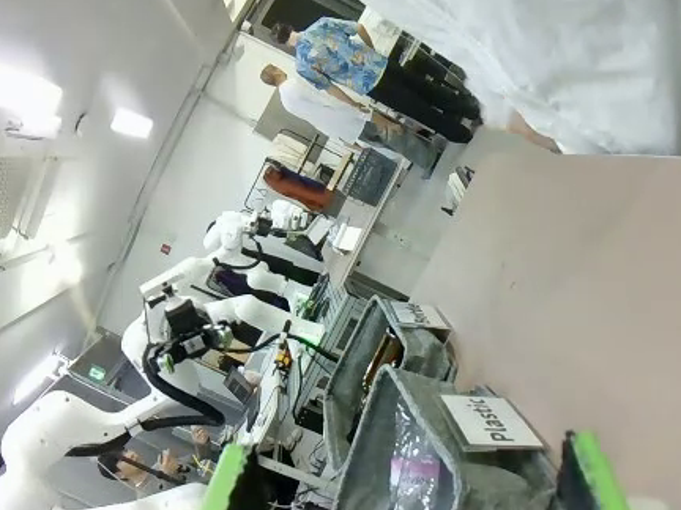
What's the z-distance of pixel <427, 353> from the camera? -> 2.4 feet
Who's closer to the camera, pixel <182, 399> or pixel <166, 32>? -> pixel <182, 399>
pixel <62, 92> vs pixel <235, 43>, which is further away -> pixel <235, 43>
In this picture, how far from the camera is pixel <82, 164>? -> 12.4 feet
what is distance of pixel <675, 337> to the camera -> 1.2 feet
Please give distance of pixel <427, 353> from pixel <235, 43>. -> 17.0 feet
